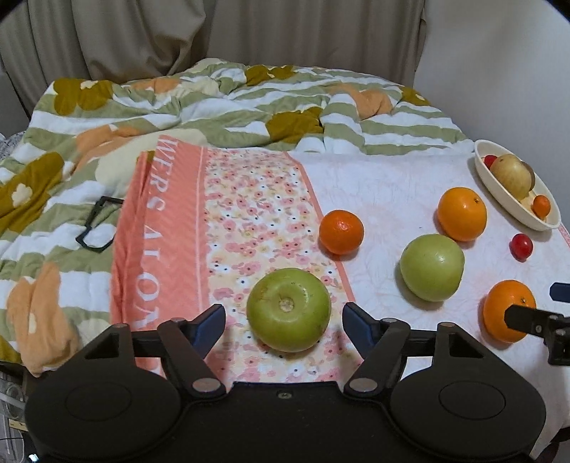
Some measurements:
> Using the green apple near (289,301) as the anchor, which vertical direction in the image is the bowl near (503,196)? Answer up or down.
Up
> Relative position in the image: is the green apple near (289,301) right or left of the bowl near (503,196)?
Left
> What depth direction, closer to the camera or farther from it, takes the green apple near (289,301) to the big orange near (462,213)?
Farther
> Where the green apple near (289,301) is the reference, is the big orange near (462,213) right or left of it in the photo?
Right
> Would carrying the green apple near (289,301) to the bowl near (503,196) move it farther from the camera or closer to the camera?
Farther
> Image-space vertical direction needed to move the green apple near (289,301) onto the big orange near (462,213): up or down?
Up
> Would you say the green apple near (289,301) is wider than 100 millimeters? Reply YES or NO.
NO
